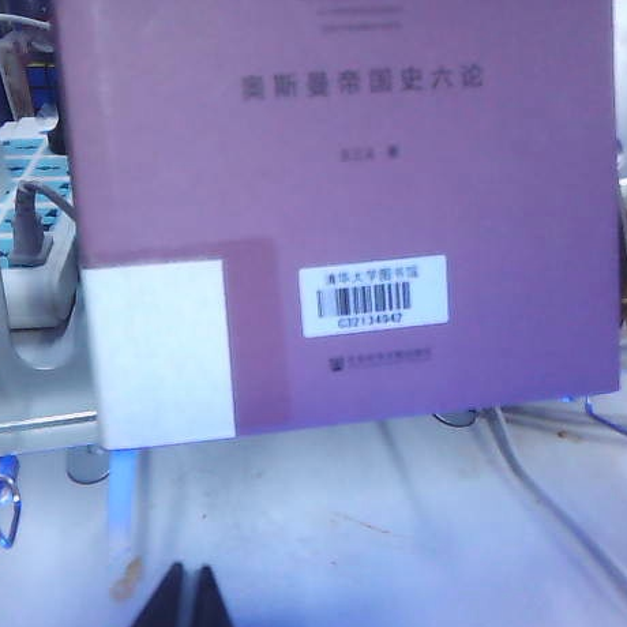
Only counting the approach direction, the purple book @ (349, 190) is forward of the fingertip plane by 89 mm.
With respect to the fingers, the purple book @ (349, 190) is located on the right.
